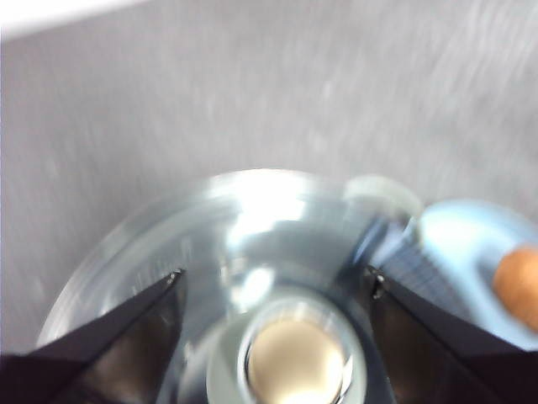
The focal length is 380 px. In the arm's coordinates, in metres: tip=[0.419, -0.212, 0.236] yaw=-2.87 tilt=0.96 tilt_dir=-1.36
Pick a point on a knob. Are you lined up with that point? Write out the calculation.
Knob: pixel (297, 358)
Where the gripper would land if lowered straight down: (267, 315)
Gap right in the picture ≈ 0.012 m
Gap up in the picture ≈ -0.018 m
Picture right, in the arm's axes = (cos(yaw), sin(yaw)) = (cos(-2.87), sin(-2.87)) = (-0.963, -0.268)
Picture up, in the arm's axes = (-sin(yaw), cos(yaw)) = (0.268, -0.963)
Move = gap right × picture right + gap up × picture up = 0.012 × (-0.963, -0.268) + (-0.018) × (0.268, -0.963) = (-0.016, 0.014) m
Target = tip + move = (0.419, -0.212) + (-0.016, 0.014) = (0.403, -0.198) m
Distance to move = √((-0.016)² + 0.014²) = 0.021 m
Lined up (within 0.02 m)? 0.021 ≥ 0.02, so no
